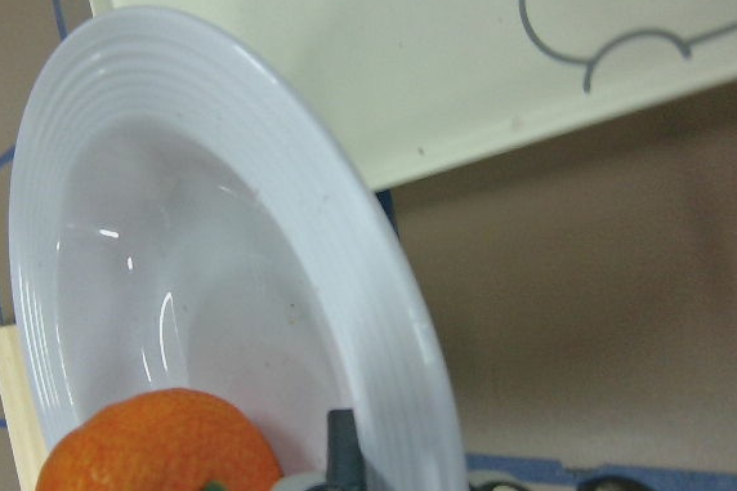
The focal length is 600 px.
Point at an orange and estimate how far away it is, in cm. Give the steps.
Location: (157, 451)
Edges: (37, 486), (267, 443)
Size in the image = sqrt((267 - 37)^2 + (486 - 443)^2) = 234 px
Physical size: about 6.4 cm
Depth = focal length * physical size / size in the image = 600 * 6.4 / 234 = 16.4 cm
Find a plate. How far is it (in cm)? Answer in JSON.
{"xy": [202, 245], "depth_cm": 19.4}
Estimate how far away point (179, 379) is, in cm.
22.2
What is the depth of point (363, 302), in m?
0.117
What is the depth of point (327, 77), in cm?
27.4
